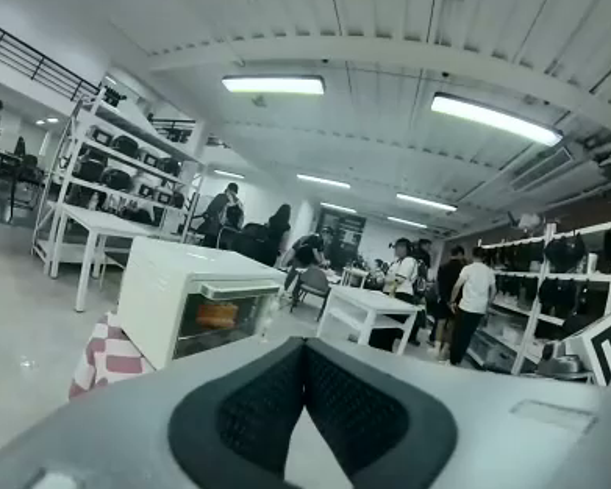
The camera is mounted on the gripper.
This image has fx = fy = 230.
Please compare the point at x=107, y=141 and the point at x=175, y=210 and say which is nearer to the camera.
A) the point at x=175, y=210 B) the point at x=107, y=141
B) the point at x=107, y=141
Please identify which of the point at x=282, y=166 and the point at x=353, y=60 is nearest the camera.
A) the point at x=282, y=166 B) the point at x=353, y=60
B) the point at x=353, y=60
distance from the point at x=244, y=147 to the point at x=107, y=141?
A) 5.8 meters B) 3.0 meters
B) 3.0 meters
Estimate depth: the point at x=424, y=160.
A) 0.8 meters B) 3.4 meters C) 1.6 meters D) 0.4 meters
B) 3.4 meters
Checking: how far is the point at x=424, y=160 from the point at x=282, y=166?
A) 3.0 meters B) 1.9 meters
A) 3.0 meters
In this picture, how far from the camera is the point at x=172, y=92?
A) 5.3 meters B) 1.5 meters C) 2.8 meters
C) 2.8 meters
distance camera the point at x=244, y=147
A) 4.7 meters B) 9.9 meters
A) 4.7 meters
